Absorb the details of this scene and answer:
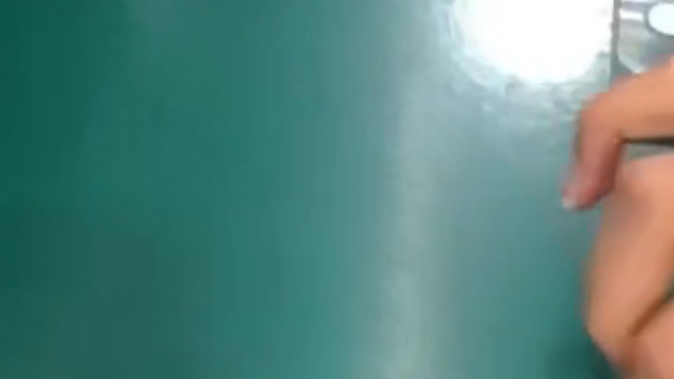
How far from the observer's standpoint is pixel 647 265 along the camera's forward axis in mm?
227

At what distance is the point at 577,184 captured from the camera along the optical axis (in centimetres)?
25.8

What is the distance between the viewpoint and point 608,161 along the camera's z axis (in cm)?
25.3

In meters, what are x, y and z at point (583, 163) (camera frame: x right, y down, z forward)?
(0.050, -0.005, 0.256)

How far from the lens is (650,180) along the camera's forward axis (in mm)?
225

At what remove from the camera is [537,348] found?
0.397 meters

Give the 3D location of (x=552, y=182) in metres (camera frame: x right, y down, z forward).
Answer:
(0.068, -0.002, 0.405)

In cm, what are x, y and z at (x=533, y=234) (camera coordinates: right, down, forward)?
(6.2, 1.4, 40.3)

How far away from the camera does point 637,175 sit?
0.741 ft

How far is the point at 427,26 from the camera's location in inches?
15.84

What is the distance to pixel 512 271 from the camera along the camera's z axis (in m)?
0.401

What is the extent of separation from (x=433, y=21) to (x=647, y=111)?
0.159m

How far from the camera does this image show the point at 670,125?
250 millimetres
